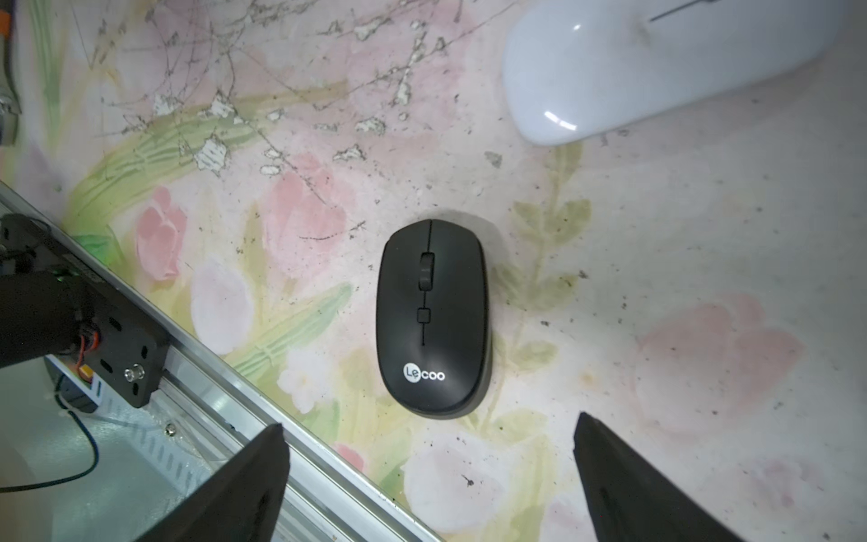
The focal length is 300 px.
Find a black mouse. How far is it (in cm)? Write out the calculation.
Location: (431, 290)
Endpoints: (376, 322), (488, 316)
Size in the image = √((488 - 376)² + (322 - 316)²) = 112 px
True size ≈ 5.6 cm
Distance = focal length · true size / size in the image = 300 · 5.6 / 112 = 15.0 cm
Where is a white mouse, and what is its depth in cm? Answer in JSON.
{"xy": [603, 63], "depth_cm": 11.2}
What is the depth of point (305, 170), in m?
0.18
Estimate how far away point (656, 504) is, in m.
0.06
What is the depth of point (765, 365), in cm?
13.1
